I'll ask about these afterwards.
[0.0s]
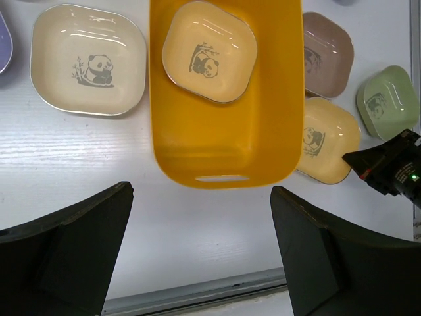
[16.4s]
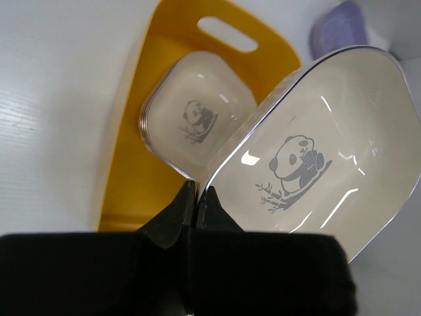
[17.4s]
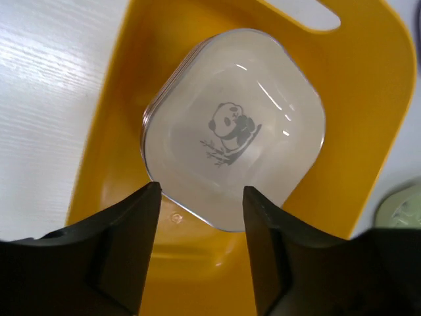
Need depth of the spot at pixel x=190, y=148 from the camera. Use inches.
9.1 inches

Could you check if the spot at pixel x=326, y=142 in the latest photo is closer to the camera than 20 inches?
yes

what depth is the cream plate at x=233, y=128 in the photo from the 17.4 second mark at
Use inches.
9.5 inches

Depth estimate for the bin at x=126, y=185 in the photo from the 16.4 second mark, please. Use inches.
13.2 inches

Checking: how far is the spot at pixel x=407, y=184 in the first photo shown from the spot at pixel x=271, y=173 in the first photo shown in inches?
7.5 inches

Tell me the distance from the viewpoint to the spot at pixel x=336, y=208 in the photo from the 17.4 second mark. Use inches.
8.9 inches

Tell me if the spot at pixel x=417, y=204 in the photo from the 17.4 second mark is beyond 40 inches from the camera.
no

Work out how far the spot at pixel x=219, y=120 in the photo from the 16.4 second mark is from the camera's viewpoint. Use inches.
14.4 inches

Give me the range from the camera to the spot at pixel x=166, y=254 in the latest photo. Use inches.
11.5 inches

